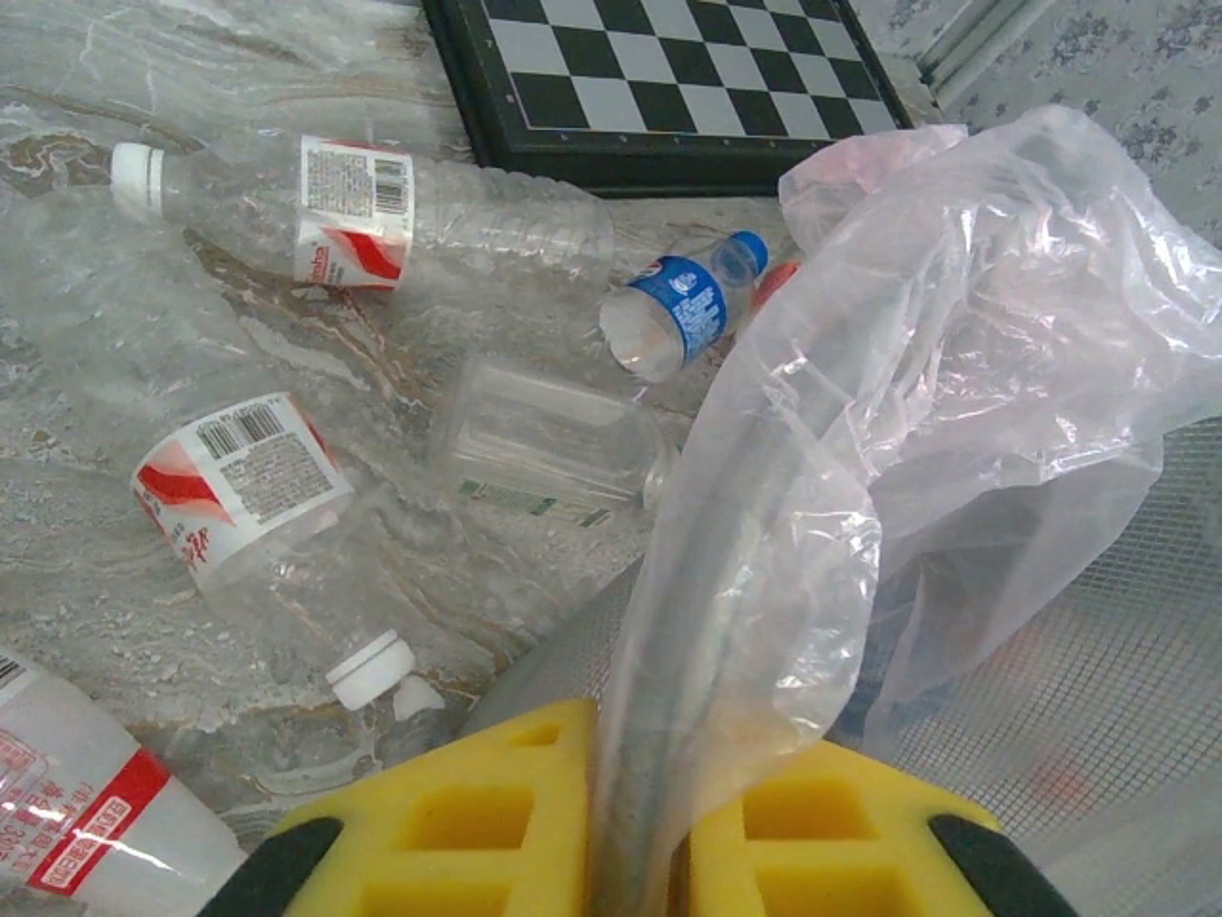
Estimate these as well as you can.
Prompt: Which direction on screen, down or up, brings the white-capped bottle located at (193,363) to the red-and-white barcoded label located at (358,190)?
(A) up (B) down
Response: A

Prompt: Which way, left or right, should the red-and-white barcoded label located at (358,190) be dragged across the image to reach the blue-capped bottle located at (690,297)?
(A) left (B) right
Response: B

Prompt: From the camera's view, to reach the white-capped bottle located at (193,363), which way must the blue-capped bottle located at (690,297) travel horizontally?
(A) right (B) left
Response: B

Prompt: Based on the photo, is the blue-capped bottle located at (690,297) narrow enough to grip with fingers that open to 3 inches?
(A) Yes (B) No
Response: A

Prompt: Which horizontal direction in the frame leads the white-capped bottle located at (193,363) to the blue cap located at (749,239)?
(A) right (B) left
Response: A

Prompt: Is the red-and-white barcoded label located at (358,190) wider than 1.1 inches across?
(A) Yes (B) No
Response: A

